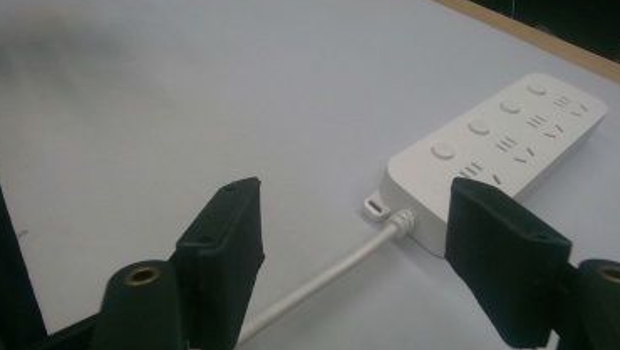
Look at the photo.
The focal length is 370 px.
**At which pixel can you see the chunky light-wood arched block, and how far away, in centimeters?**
I can't see the chunky light-wood arched block here.

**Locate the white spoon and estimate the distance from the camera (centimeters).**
No white spoon in view, so I can't say.

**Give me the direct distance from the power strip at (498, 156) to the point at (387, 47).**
~20.4 cm

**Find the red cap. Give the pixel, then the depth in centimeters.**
I can't answer that: there isn't a red cap in the photo.

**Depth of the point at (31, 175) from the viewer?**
The camera is 24.1 cm from the point at (31, 175).

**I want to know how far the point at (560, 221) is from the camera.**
Approximately 23.8 cm.

